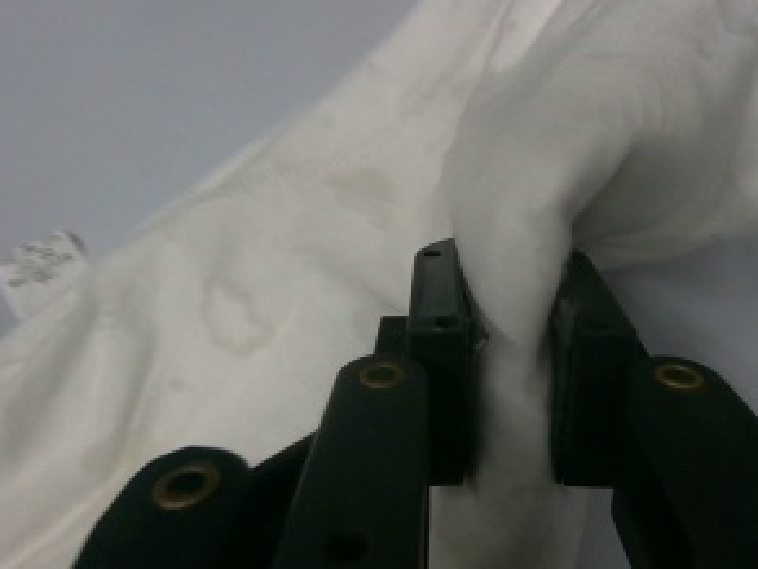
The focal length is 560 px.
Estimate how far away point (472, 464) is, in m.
0.08
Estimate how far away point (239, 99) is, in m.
0.17
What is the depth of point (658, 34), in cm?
9.6
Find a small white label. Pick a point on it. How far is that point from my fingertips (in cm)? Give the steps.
Where the fingertips would meet: pixel (485, 301), depth ~ 11.2 cm
Small white label: pixel (45, 265), depth ~ 15.7 cm
Ahead = object depth - fingertip depth = 15.7 - 11.2 = 4.5 cm
Right of the fingertips ~ -12.0 cm
Down from the fingertips ~ -0.7 cm
Total distance = sqrt(ahead**2 + right**2 + down**2) = sqrt(4.5**2 + (-12.0)**2 + (-0.7)**2) = 12.8 cm
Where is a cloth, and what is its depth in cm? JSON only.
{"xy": [588, 107], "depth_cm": 9.3}
